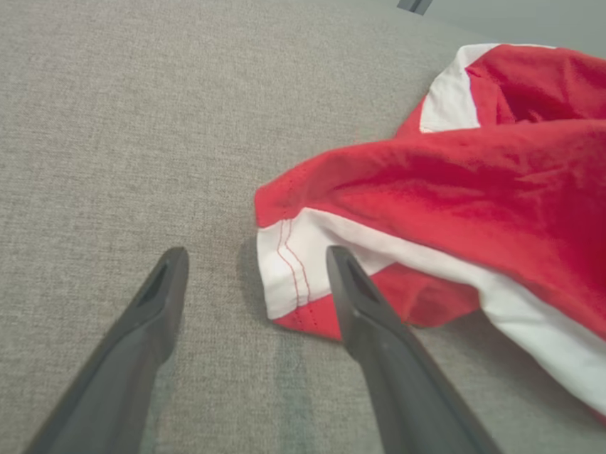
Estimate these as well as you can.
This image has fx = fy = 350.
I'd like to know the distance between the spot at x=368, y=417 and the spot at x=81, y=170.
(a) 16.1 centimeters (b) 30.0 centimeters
(a) 16.1 centimeters
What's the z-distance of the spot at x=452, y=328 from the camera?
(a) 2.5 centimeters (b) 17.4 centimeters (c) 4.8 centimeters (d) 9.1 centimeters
(b) 17.4 centimeters
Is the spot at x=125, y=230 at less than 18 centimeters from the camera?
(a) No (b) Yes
(b) Yes
